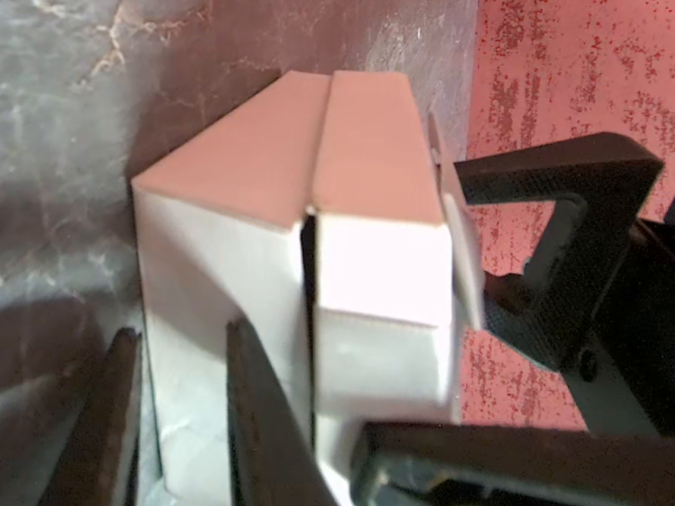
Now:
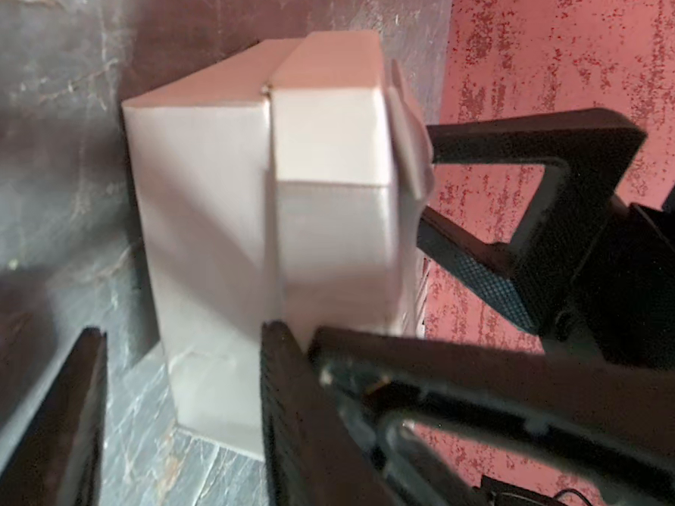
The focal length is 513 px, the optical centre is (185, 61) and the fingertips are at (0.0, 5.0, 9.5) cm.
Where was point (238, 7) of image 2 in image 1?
[227, 94]
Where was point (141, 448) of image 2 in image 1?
out of view
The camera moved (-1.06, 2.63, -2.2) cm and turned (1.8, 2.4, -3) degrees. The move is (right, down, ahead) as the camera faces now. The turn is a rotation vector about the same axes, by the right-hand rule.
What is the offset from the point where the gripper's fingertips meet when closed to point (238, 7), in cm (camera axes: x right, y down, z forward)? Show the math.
Same point in image 1: (227, 94)
Lens distortion: small
With the camera's turn undone = (227, 94) rotated by (-1.8, -2.4, 3) degrees = (203, 112)
Shift in y = 112 - 7 = 105 px
Pixels from centre = 112 - 61 = 51 px
Depth = (focal length · move down - pixels from centre · move ahead) / shift = (513 · 2.63 - 51 · (-2.2)) / 105 = (1349.19 - (-112.2)) / 105 = 1461.39 / 105 = 13.9 cm
Right of the camera = (x - centre x) · depth / focal length = (238 - 185) · 13.9 / 513 = 1.4 cm
Down from the camera = (y - centre y) · depth / focal length = (7 - 61) · 13.9 / 513 = -1.5 cm
Offset = (right, down, depth) - fingertips = (1.4, -1.5, 13.9) - (0.0, 5.0, 9.5) = (1.4, -6.5, 4.4) cm
Would the fingertips close on that exact spot? no
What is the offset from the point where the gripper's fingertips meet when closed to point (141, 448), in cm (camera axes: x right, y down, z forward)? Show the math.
Same point in image 1: out of view, so can't triangulate
Estimated depth ≈ 12.8 cm
Right of the camera ≈ -1.1 cm
Down from the camera ≈ 9.1 cm
Offset = (right, down, depth) - fingertips = (-1.1, 9.1, 12.8) - (0.0, 5.0, 9.5) = (-1.1, 4.1, 3.3) cm
Would the fingertips close on that exact spot? no
